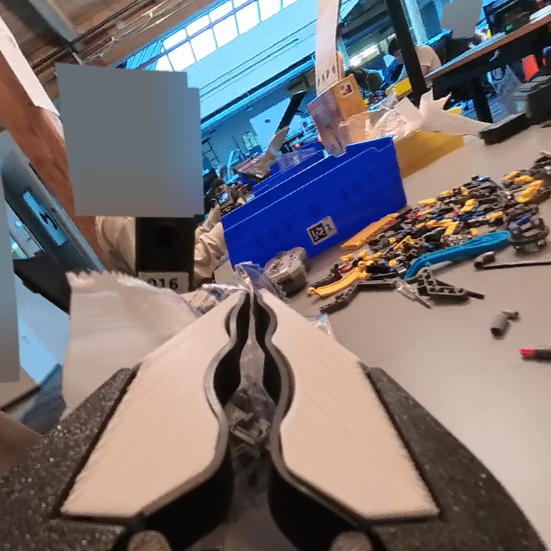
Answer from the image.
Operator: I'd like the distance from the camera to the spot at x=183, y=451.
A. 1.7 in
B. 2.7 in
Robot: B. 2.7 in
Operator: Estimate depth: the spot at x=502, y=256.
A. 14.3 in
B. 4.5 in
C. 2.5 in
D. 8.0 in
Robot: A. 14.3 in
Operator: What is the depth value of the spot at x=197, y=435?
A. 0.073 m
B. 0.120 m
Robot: A. 0.073 m
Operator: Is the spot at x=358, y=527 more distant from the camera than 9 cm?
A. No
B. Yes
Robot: A. No
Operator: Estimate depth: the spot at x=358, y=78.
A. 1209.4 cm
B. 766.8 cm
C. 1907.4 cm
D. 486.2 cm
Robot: D. 486.2 cm
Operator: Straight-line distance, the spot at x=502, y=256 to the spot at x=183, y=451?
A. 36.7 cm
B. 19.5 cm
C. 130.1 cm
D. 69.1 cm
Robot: A. 36.7 cm
